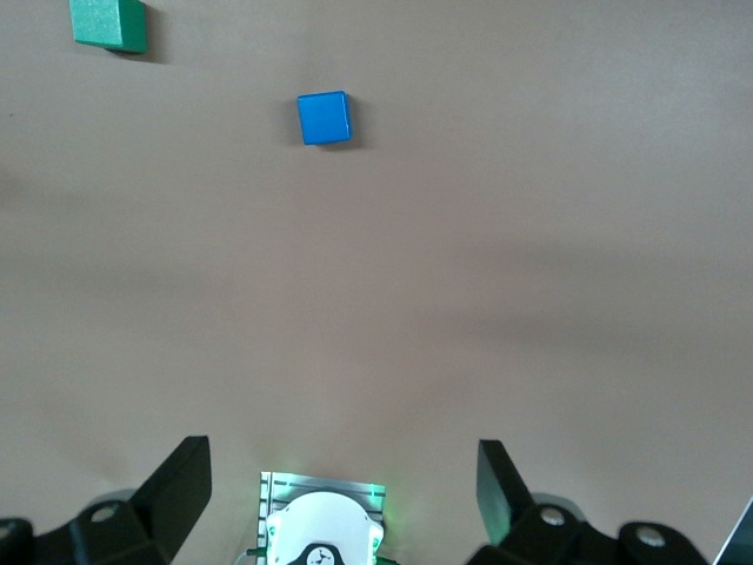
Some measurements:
**To center the blue cube at pixel (325, 114) on the gripper's axis, what sideways and vertical motion is required (m)?**
Left: 0.043 m and up: 0.199 m.

**How far is it, along the gripper's heading, from the fingertips to the blue cube at pixel (325, 114) (m)?**
Roughly 0.337 m.

